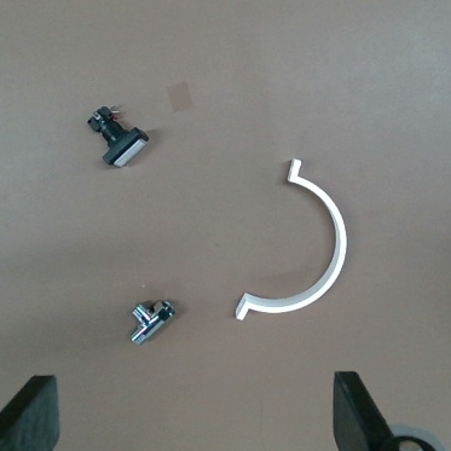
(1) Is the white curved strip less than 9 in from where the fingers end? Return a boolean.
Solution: false
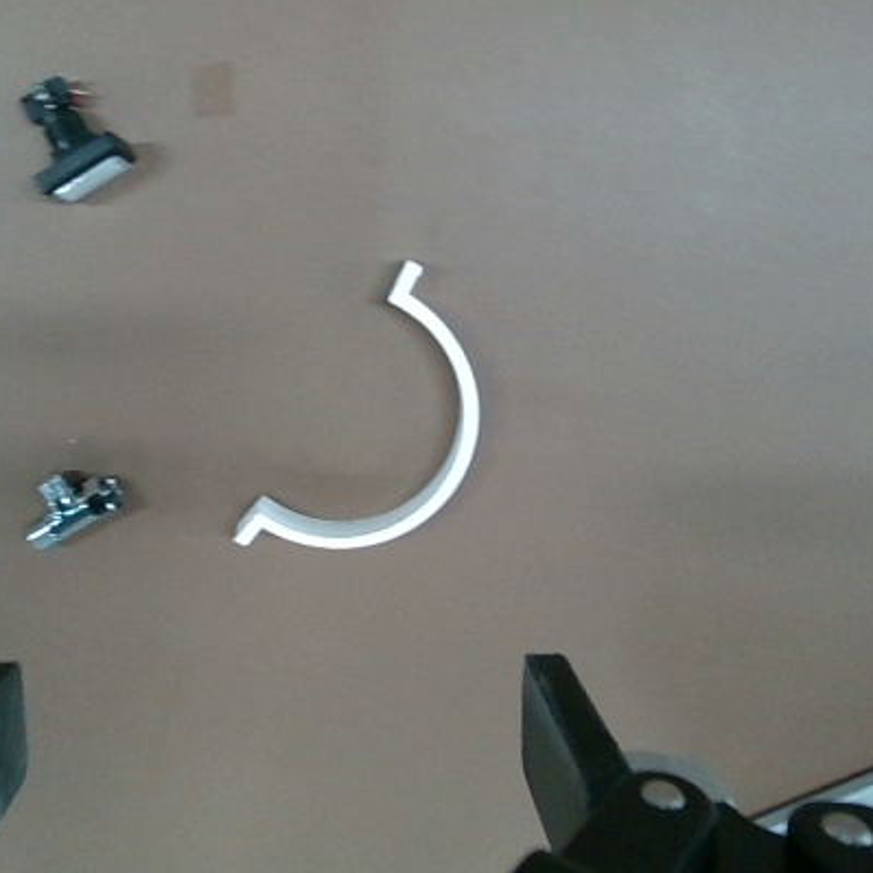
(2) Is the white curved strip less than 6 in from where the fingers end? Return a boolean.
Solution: false
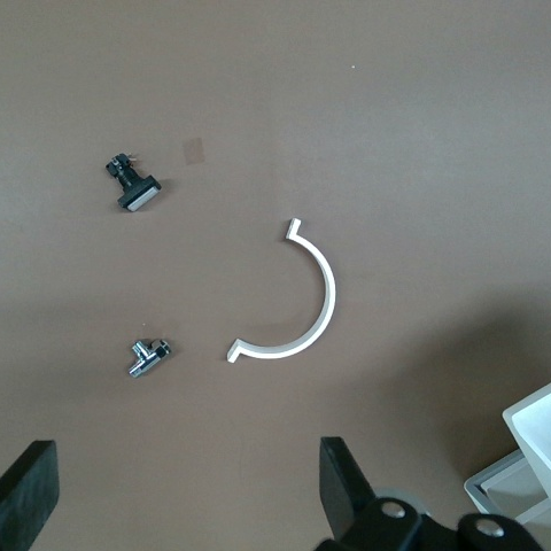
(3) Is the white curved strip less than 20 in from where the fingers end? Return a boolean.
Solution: true
